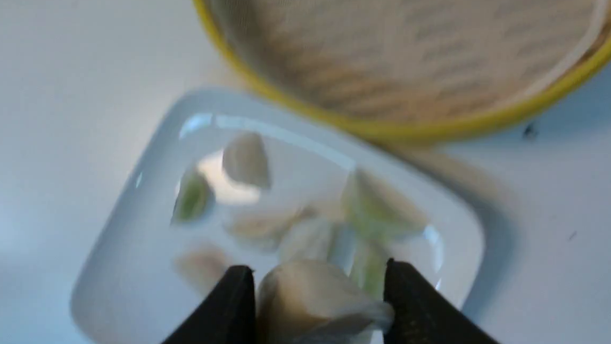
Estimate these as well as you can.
[request] The whitish dumpling at (319, 308) further away than the surface at (259, 190)? True or false?
[reply] false
[request] Depth to the surface at (70, 158), please. Tell me briefly.
[reply] Approximately 0.386 metres.
[request] Determine whether the surface at (440, 76) or the surface at (150, 218) is closer to the camera. Tell me briefly.
[reply] the surface at (440, 76)
